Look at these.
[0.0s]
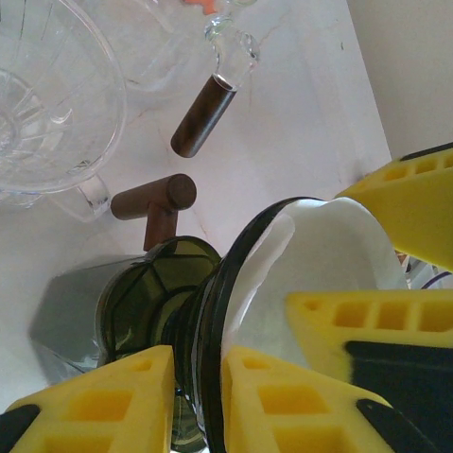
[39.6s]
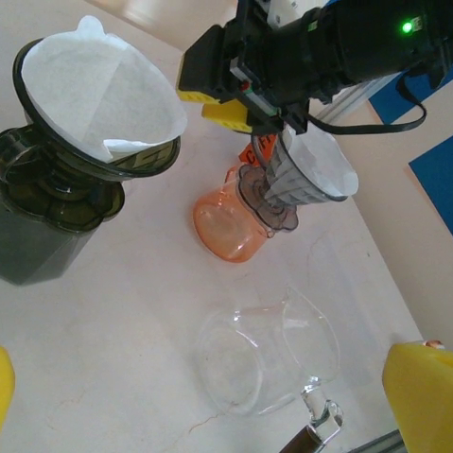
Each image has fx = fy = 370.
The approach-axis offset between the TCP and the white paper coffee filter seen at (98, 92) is 18.1 centimetres.
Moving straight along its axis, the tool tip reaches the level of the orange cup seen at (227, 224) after 34.9 centimetres.
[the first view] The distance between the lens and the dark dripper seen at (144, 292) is 16.4 centimetres.
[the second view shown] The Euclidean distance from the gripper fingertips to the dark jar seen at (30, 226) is 18.6 centimetres.
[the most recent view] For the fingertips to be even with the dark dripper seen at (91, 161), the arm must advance 11.4 centimetres.
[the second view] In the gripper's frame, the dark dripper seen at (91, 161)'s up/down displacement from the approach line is 2.0 centimetres up.
